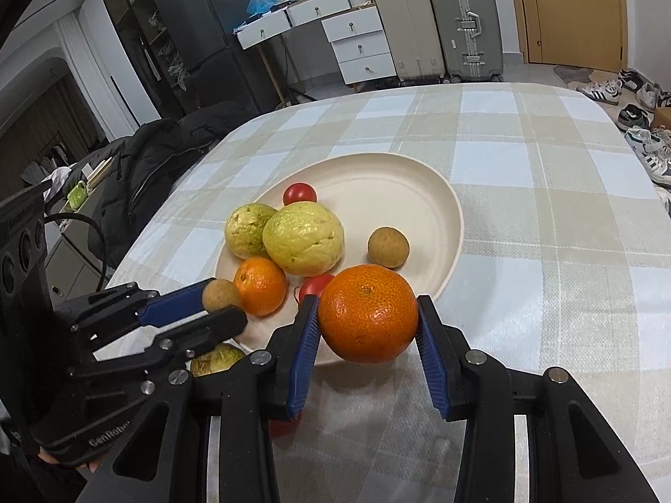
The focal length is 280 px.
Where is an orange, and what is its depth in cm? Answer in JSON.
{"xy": [369, 314], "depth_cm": 9.9}
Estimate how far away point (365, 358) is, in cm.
10.1
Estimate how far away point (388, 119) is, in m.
0.363
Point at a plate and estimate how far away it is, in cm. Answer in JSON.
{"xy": [446, 202], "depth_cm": 20.4}
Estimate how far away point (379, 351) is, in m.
0.099
